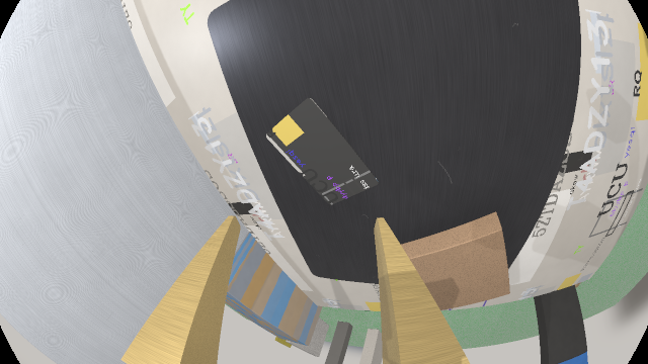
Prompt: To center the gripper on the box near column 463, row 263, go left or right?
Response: right

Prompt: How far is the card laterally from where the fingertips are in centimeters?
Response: right: 0.7

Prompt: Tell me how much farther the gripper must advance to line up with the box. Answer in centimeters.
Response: 0.7

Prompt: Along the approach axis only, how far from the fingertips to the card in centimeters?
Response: 7.0

